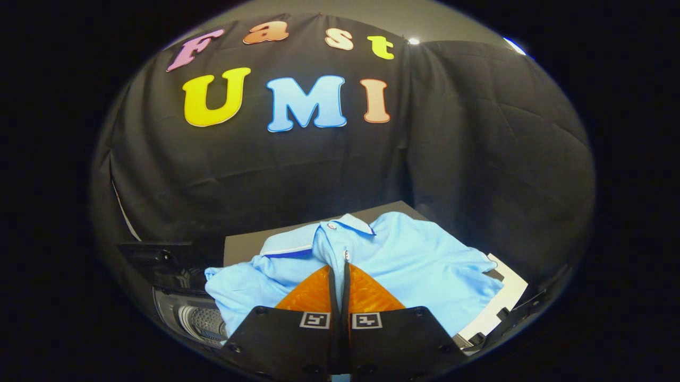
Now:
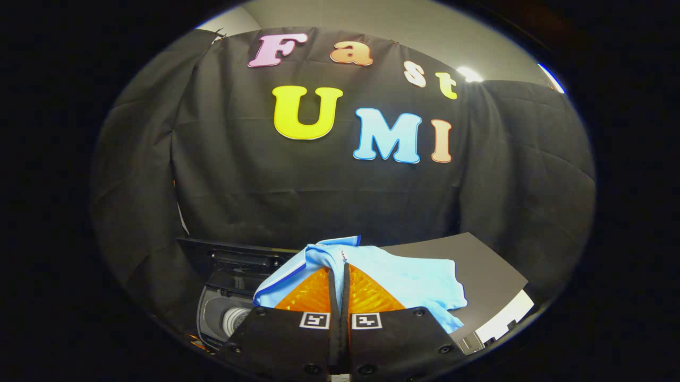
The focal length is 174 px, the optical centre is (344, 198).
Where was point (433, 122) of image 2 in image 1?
[363, 82]
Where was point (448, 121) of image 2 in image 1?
[381, 80]
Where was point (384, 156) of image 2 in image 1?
[303, 123]
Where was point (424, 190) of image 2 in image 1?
[360, 156]
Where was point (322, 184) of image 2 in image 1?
[240, 167]
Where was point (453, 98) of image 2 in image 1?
[389, 59]
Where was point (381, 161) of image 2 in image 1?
[301, 130]
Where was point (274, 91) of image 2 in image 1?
[184, 86]
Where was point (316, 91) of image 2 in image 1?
[223, 75]
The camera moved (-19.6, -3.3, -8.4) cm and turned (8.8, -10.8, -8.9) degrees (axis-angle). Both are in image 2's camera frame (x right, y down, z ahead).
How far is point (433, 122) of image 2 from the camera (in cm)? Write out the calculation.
Same point in image 1: (363, 82)
Lens distortion: too large to triangulate
Depth ≈ 80.4 cm
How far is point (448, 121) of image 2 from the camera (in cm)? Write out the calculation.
Same point in image 1: (381, 80)
Lens distortion: too large to triangulate
Depth ≈ 81.4 cm
